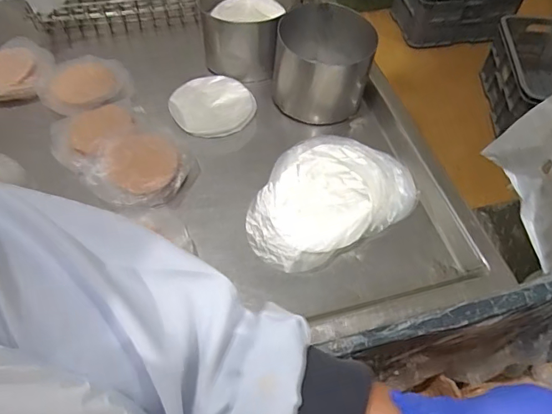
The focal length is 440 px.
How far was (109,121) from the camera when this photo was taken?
1.928 feet

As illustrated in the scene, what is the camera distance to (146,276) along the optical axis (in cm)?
27.5

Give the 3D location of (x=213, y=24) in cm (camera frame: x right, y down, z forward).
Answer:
(-8.9, -26.1, 63.0)

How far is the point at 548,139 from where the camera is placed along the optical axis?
0.895 meters

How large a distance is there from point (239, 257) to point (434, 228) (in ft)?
0.809

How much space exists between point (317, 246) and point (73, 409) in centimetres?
36.0

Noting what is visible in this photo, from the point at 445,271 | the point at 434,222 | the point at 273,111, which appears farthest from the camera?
the point at 273,111

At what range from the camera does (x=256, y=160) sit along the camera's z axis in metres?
0.614

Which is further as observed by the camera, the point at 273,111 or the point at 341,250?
the point at 273,111

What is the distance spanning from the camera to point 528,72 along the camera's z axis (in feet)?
6.617

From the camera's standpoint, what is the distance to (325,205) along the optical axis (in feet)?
1.797

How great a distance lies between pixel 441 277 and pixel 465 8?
73.66 inches

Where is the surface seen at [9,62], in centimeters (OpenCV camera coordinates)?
(-40.3, -21.9, 66.4)

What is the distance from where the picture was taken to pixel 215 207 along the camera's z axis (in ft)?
1.848

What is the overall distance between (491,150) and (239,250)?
730mm

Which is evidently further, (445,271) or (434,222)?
(434,222)

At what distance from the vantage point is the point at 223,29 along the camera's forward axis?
0.631m

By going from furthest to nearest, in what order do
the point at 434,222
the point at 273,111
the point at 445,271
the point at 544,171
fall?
the point at 544,171 > the point at 273,111 > the point at 434,222 > the point at 445,271

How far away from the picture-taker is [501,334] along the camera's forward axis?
543mm

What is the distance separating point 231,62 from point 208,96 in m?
0.062

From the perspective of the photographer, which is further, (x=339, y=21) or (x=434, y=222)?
(x=339, y=21)

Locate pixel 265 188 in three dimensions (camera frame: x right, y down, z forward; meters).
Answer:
(-0.013, -0.023, 0.558)

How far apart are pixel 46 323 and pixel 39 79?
1.810 feet
